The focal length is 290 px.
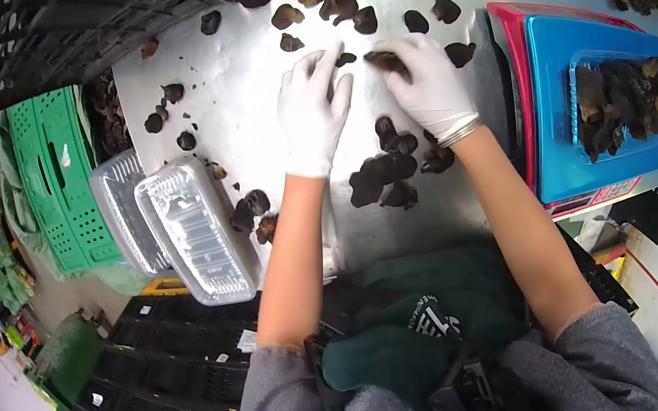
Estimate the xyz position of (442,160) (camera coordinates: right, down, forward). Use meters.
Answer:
(0.151, -0.061, 0.364)

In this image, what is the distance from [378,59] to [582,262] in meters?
0.852

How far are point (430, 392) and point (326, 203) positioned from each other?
0.298 m

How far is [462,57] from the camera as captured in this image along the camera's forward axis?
0.304m

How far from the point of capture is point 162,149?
15.53 inches

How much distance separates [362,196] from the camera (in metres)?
0.397

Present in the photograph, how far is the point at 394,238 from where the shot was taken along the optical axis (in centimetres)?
44.0

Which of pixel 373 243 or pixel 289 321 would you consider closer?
pixel 289 321

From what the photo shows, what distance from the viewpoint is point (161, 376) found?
3.158ft

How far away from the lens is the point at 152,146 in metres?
0.394

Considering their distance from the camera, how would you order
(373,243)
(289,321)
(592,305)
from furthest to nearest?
1. (373,243)
2. (289,321)
3. (592,305)

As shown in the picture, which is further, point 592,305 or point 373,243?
point 373,243

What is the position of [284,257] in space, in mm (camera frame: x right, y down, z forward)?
(-52, 59, 326)

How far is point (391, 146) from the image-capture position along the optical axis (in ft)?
1.151

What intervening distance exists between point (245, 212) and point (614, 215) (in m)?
1.909

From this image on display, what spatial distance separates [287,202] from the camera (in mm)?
333

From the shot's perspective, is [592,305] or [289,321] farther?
[289,321]

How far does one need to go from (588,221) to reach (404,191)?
5.441 feet

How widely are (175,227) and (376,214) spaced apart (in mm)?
320

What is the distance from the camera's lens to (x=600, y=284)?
53.3 centimetres

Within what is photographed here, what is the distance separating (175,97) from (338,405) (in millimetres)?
413

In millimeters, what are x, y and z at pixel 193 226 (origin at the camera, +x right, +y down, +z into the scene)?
(-212, 30, 415)

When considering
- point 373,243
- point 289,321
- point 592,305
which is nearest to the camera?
point 592,305
